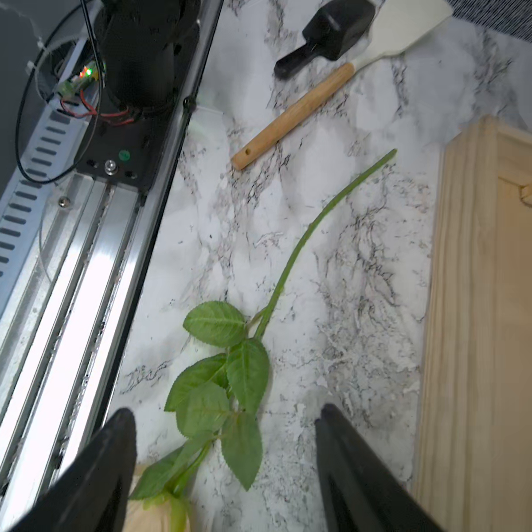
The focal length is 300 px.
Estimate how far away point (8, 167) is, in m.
0.26
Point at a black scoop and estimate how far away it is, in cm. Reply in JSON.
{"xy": [340, 23], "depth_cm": 32.9}
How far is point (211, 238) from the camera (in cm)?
27.3
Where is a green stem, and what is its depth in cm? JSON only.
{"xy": [355, 183], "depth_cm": 30.4}
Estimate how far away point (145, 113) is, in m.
0.28
